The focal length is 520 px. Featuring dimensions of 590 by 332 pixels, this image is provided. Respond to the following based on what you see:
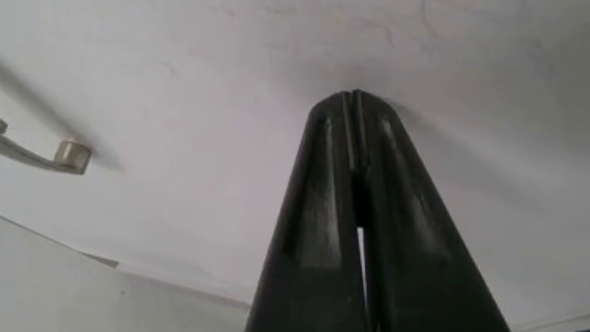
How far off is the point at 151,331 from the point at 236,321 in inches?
5.65

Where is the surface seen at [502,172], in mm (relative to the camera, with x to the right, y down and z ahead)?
(65, 2, 159)

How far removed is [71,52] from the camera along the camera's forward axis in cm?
16.1

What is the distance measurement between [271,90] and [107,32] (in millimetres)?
48

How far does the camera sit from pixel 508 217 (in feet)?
0.625

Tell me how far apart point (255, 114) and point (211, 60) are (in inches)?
1.08

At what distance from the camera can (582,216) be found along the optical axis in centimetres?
17.5

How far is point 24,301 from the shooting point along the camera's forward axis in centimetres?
93.0

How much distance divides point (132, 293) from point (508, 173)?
2.821ft

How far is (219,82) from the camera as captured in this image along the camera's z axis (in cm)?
15.1

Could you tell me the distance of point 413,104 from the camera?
12.6 centimetres

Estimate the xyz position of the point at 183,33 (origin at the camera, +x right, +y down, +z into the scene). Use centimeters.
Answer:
(-2.9, -3.4, 13.2)

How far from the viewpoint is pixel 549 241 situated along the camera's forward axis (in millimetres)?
204

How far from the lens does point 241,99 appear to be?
0.158 metres

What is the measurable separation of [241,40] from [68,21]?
0.175ft

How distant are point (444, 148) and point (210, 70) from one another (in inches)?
2.82

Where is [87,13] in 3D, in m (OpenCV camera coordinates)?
(-0.055, -0.041, 0.137)

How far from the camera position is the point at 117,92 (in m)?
0.178
